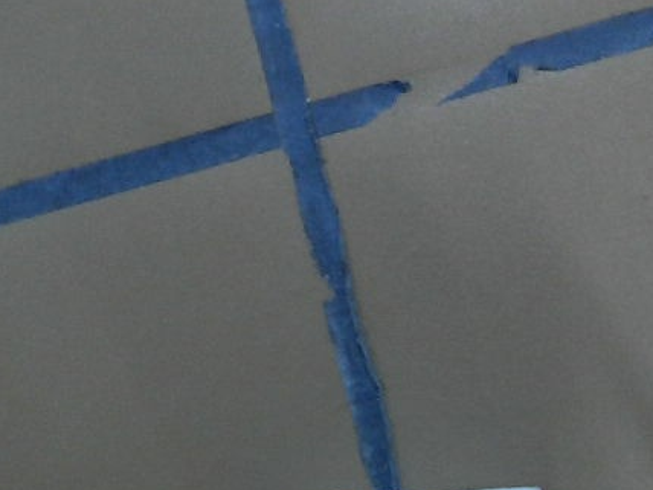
- Give the depth of the surface at (x=41, y=154) relative to the camera. Give it in mm.
- Approximately 199 mm.
- Give the depth of the surface at (x=95, y=48) relative to the camera. Give it in mm.
- Approximately 200 mm.
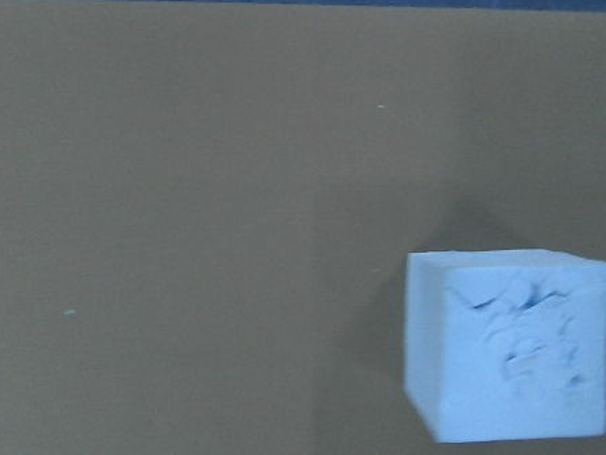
- Give the depth of the surface at (x=83, y=353) relative to the camera. Give it in mm.
- Approximately 275 mm.
- Give the depth of the surface at (x=27, y=219) relative to the camera. Give it in mm.
- Approximately 271 mm.
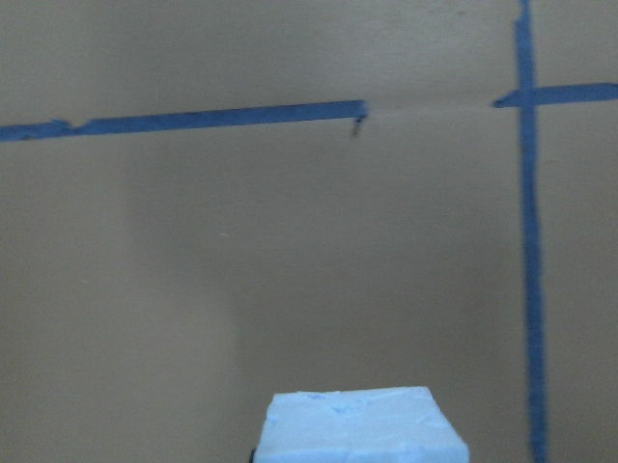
- Give the depth of the surface at (x=489, y=136) relative to the camera. Give it in mm.
- Approximately 256 mm.
- Give the depth of the surface at (x=603, y=183) relative to the camera. Give it in mm.
- Approximately 251 mm.
